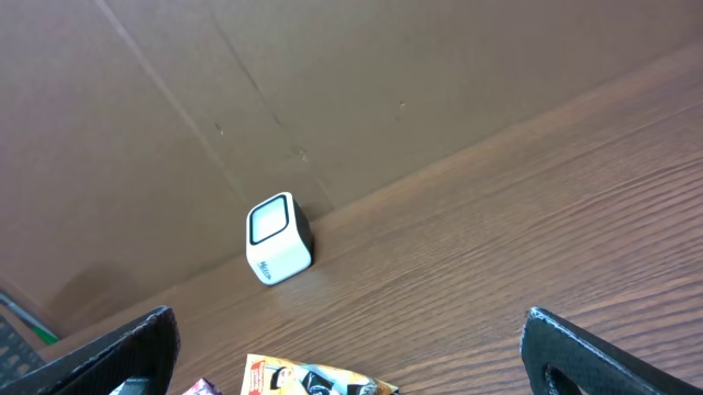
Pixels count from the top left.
Q1. Which object has the greater depth, the surface at (300, 247) or the surface at (419, 128)? Reply in plain English.
A1. When the surface at (300, 247) and the surface at (419, 128) are compared by camera distance, the farther is the surface at (419, 128).

Q2. Need to know if the surface at (393, 290) is further from the camera than the surface at (260, 99).
A2. no

Q3. which one closer to camera, the surface at (48, 293) or the surface at (264, 281)? Reply in plain English.
A3. Checking the surface at (48, 293) against the surface at (264, 281), the one with less depth is the surface at (264, 281).

